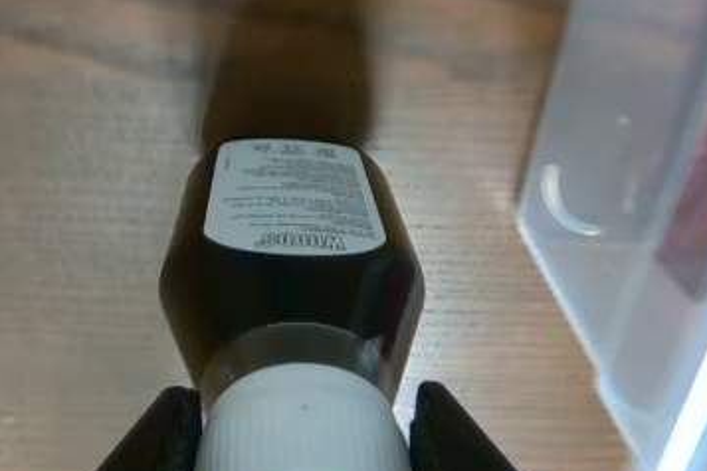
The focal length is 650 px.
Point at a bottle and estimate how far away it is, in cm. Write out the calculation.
Location: (290, 278)
Opposite edges: (177, 342), (408, 342)
Size in the image = 408 - 177 = 231 px
Physical size ≈ 4.5 cm
Distance from the camera = focal length · physical size / size in the image = 650 · 4.5 / 231 = 12.7 cm
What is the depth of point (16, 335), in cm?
21.3
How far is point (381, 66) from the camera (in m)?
0.174
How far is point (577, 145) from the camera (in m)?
0.188
